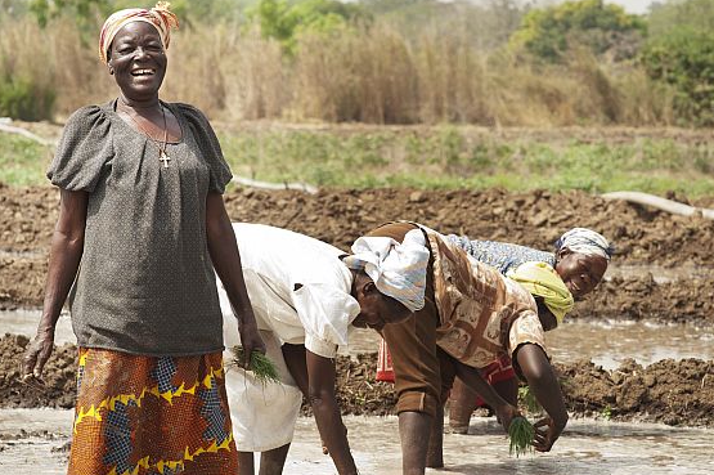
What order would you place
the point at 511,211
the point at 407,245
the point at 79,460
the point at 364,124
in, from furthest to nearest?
the point at 364,124 > the point at 511,211 > the point at 407,245 > the point at 79,460

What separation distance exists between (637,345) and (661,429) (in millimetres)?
2379

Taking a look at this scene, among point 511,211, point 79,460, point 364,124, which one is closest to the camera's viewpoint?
point 79,460

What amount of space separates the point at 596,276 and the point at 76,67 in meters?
21.3

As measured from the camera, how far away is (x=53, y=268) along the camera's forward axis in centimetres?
467

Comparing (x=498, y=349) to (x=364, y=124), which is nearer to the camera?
(x=498, y=349)

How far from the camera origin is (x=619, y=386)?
8111 millimetres

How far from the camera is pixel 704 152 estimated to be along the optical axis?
67.4 feet

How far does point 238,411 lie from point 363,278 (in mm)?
729

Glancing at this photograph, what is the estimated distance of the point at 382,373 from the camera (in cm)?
677

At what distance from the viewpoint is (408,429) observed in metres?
6.23

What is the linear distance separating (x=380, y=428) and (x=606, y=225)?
24.7 feet

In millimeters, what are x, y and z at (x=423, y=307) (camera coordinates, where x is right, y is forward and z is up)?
(268, 5951, -278)

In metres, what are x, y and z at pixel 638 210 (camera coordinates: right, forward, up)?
(2.94, 15.50, 0.28)

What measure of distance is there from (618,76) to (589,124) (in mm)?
1504

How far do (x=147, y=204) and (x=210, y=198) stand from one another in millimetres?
286

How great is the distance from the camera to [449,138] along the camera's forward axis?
69.2ft

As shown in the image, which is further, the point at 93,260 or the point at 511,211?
the point at 511,211

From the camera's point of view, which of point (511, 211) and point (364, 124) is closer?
point (511, 211)

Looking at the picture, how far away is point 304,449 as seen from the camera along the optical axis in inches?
276

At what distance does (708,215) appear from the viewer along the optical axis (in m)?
14.9

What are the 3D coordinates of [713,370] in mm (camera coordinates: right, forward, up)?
(2005, 8331, -745)

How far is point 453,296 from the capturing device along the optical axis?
609 centimetres
